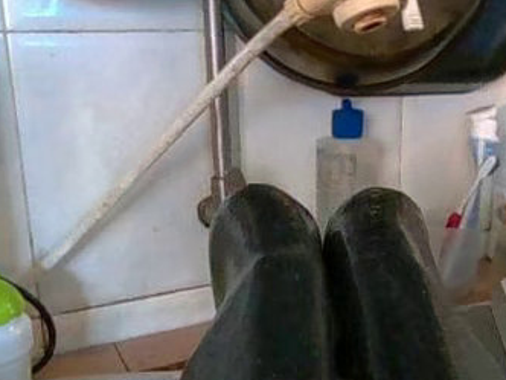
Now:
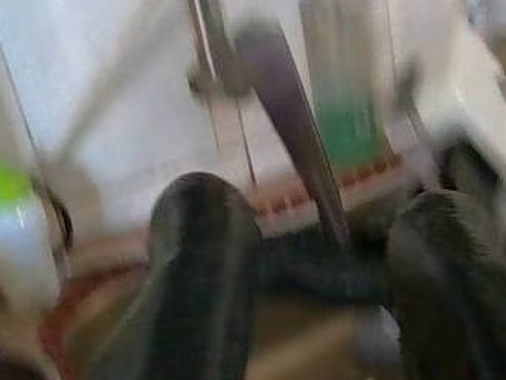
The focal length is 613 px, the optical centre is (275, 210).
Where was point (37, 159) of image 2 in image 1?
[33, 267]
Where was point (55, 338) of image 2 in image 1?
out of view
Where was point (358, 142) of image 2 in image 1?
hidden
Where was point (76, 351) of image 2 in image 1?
out of view
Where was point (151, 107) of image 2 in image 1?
[156, 230]
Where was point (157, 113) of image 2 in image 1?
[161, 237]
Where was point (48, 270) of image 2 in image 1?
out of view
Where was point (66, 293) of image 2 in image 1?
out of view
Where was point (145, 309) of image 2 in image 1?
on the gripper
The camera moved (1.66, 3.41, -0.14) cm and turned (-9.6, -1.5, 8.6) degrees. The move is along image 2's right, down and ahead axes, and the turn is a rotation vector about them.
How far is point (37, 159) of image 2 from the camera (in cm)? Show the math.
In image 1: (33, 267)
Lens distortion: small
With the camera's turn undone = (33, 267) rotated by (9.6, 1.5, -8.6) degrees = (56, 198)
Parallax in y = 198 − 159 = 39 px
Pixels from centre = 198 − 210 = -12 px
Depth = (focal length × move down − pixels from centre × move ahead) ÷ parallax = (613 × 3.41 − (-12) × (-0.14)) ÷ 39 = (2090.33 − 1.68) ÷ 39 = 2088.65 ÷ 39 = 53.6 cm
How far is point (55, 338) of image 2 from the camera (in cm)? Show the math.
In image 1: out of view, so can't triangulate
Depth ≈ 42.5 cm
